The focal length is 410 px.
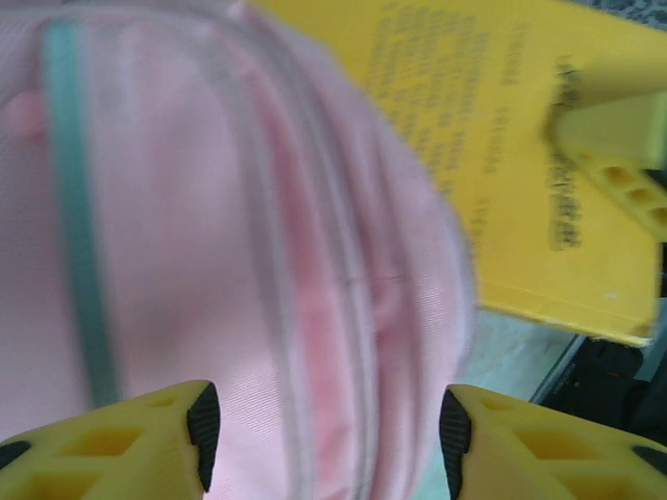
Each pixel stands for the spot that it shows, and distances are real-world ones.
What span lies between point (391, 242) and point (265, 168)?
48 mm

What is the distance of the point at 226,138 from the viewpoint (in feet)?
0.43

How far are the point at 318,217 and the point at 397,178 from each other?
3.0cm

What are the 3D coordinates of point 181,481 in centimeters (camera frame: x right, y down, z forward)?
(-2.6, 4.1, 7.3)

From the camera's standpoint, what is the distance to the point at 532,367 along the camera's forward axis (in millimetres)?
421

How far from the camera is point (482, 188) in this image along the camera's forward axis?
16.6cm

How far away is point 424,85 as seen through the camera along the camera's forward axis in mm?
175

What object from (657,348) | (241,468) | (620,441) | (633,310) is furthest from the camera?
(657,348)

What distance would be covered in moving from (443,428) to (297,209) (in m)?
0.08

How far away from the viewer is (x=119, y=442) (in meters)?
0.07

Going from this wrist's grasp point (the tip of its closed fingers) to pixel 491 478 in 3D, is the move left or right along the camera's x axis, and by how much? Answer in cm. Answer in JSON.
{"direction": "right", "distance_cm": 2.7}

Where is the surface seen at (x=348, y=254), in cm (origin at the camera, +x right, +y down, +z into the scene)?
(0.7, 0.0, 13.6)

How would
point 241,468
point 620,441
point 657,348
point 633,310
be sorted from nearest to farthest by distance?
1. point 620,441
2. point 241,468
3. point 633,310
4. point 657,348

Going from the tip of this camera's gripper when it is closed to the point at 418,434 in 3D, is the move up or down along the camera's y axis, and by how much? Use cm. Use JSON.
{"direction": "down", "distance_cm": 3.1}

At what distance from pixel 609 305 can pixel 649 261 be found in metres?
0.03

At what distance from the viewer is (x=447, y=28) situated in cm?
18.0

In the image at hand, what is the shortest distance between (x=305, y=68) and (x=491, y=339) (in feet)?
1.14

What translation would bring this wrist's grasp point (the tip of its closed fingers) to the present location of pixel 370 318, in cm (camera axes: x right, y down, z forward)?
(1.4, -1.2, 4.7)

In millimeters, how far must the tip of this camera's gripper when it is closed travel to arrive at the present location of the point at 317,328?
41

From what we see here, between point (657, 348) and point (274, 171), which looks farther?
point (657, 348)

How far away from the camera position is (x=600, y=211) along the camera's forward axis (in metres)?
0.17

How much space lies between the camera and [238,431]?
124 millimetres

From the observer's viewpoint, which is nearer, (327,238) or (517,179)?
(327,238)

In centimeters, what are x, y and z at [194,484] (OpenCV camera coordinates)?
(-2.6, 4.6, 8.0)

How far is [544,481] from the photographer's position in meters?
0.06

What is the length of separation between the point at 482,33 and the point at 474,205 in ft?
0.26

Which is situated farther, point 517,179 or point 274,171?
point 517,179
